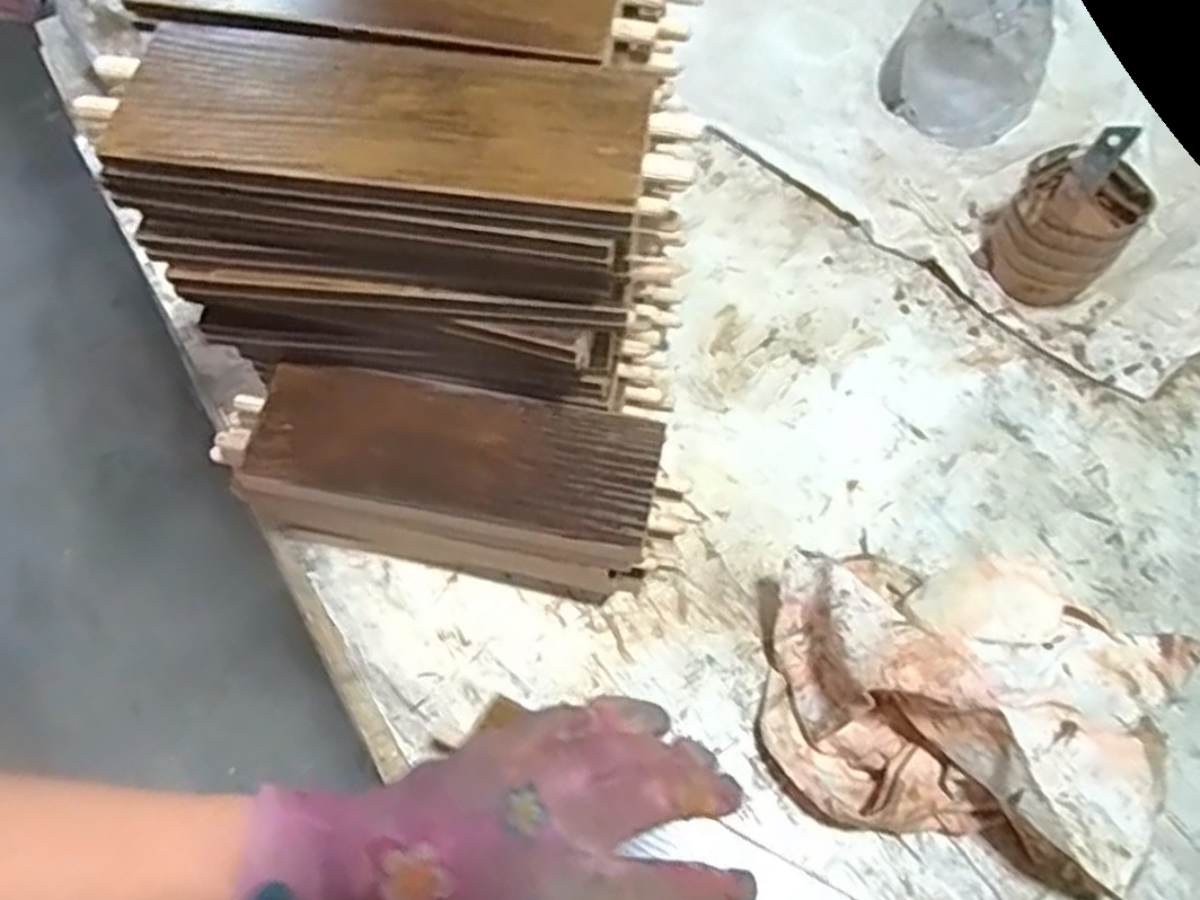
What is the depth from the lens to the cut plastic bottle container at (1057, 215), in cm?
52.9
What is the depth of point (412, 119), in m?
0.31
